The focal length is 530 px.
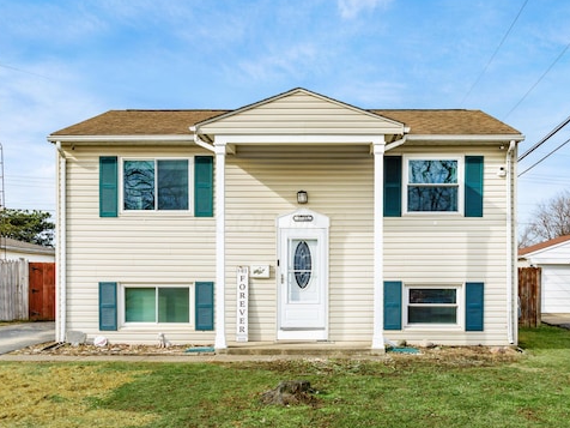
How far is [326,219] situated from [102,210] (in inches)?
169

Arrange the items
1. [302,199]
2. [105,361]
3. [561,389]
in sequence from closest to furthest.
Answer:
1. [561,389]
2. [105,361]
3. [302,199]

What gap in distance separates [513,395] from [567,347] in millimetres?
4910

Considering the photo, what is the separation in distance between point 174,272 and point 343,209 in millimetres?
3462

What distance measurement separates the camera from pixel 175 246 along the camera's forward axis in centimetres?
1014

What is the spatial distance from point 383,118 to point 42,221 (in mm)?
34759

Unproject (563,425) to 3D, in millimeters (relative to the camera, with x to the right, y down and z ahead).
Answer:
(2704, 2050, 5202)

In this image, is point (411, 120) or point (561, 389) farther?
point (411, 120)

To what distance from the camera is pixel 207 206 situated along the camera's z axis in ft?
33.2

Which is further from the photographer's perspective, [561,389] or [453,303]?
[453,303]

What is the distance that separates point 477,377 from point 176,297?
5550mm

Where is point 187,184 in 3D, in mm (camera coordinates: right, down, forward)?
(-1897, -581, 10231)

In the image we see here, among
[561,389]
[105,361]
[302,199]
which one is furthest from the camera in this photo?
[302,199]

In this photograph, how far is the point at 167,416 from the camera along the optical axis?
5366mm

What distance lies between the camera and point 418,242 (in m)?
10.2

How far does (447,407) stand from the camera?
19.0ft

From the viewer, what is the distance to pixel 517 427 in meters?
5.10

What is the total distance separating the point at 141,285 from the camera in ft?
33.3

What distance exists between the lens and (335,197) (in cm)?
1016

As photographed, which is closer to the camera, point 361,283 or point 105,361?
point 105,361

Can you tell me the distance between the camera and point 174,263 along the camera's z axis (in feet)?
33.2

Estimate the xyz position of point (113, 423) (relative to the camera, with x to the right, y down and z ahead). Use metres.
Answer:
(-1.68, 2.05, 5.11)

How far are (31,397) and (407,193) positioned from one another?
720 cm
